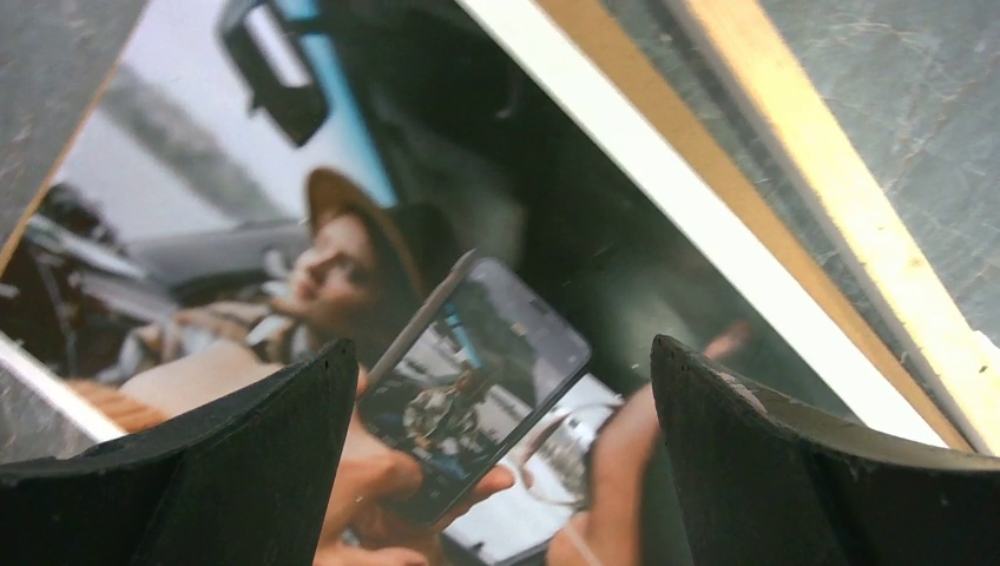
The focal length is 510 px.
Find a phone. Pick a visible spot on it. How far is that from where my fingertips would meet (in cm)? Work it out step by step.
Where the fingertips would meet: pixel (501, 348), depth ≈ 14.9 cm
Phone: pixel (487, 356), depth ≈ 21.8 cm
Ahead = object depth − fingertip depth = 21.8 − 14.9 = 6.9 cm
Right of the fingertips ≈ -0.7 cm
Down from the fingertips ≈ 1.2 cm
Distance = √(ahead² + right² + down²) = √(6.9² + (-0.7)² + 1.2²) = 7.0 cm
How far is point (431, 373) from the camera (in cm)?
22.5
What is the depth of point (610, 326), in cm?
20.6
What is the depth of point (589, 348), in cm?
21.0
